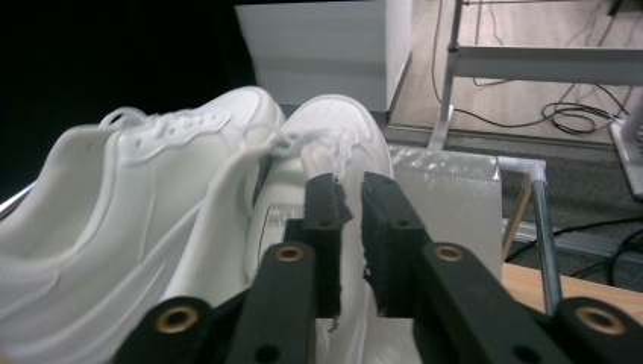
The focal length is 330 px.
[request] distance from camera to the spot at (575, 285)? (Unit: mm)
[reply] 381 mm
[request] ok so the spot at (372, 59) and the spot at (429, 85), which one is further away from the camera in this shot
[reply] the spot at (429, 85)
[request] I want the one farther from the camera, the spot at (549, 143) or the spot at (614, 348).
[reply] the spot at (549, 143)
